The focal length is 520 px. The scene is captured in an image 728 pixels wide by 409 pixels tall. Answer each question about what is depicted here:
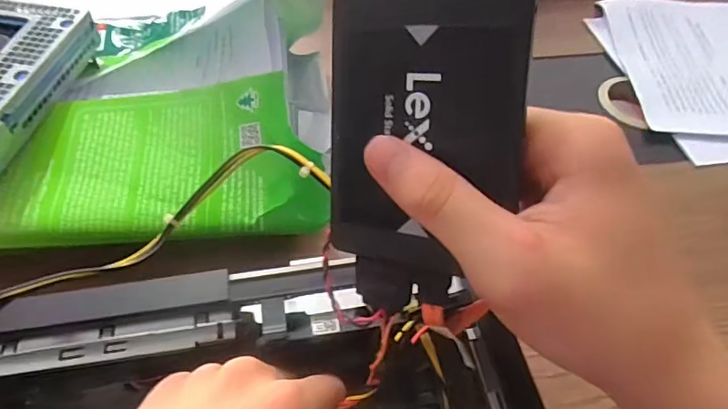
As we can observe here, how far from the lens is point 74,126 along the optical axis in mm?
353

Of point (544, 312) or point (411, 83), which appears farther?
point (411, 83)

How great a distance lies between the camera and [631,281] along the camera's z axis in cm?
15.6

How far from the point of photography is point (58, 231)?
322 millimetres

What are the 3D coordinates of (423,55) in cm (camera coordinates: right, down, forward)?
(2.0, -5.1, 17.8)

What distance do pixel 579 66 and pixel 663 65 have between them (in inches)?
3.23

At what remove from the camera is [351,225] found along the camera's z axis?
0.20m

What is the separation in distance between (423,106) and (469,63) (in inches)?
0.83

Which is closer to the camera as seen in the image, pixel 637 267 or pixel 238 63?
pixel 637 267

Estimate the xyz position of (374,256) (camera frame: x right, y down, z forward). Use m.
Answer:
(0.004, 0.020, 0.205)

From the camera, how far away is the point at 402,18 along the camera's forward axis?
0.18m

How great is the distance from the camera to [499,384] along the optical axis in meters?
0.24

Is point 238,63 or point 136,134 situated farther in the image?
point 238,63

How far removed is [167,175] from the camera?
0.34 meters

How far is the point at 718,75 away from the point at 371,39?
1.676ft

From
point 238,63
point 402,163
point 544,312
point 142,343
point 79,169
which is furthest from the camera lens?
point 238,63

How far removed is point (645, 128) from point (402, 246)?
375mm

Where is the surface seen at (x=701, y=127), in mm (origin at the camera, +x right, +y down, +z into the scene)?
(305, -71, 491)

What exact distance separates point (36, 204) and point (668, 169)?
49.7cm

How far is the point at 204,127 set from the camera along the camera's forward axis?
0.35m

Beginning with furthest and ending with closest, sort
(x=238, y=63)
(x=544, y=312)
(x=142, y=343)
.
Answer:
(x=238, y=63) → (x=142, y=343) → (x=544, y=312)

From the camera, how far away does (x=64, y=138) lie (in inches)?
13.75

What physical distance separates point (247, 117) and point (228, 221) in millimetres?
71
